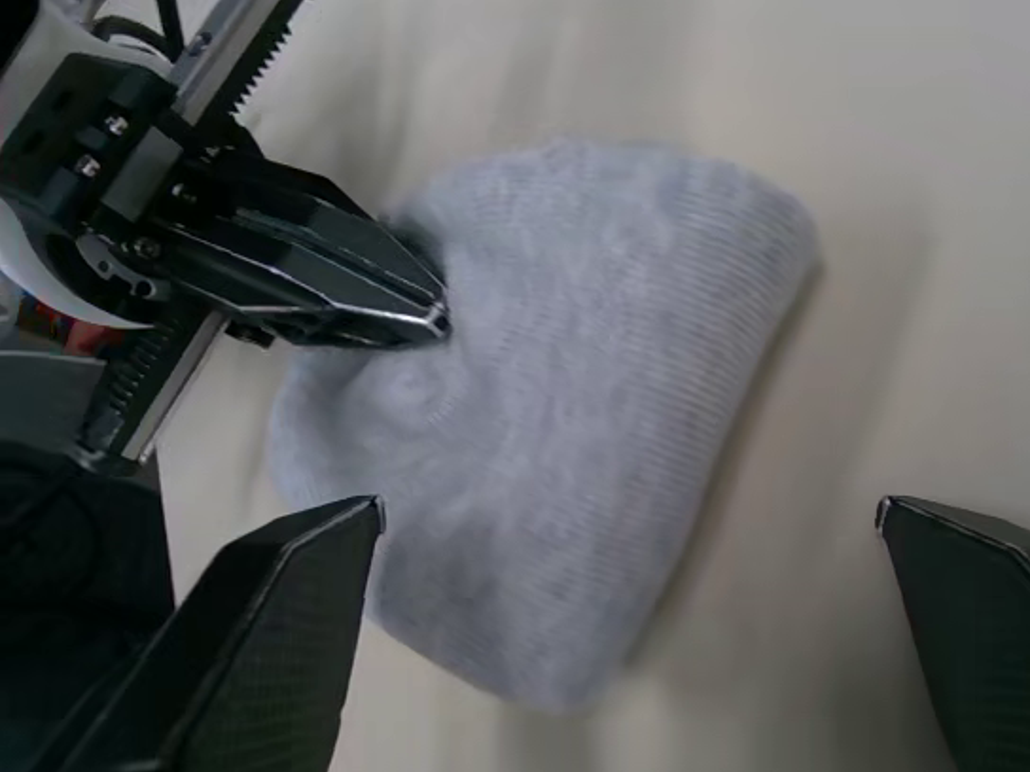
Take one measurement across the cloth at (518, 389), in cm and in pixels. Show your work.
Real span ~ 8.6 cm
Endpoints: (403, 641), (630, 145)
Span in pixels = sqrt((630 - 403)**2 + (641 - 145)**2) = 545 px
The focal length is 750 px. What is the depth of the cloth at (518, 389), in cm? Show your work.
Distance = focal length * real span / span in pixels = 750 * 8.6 / 545 = 11.8 cm
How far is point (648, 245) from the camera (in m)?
0.10
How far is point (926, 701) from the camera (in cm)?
8.9
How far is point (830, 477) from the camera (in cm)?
10.4
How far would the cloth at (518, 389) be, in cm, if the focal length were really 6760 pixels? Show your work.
Distance = focal length * real span / span in pixels = 6760 * 8.6 / 545 = 106.7 cm
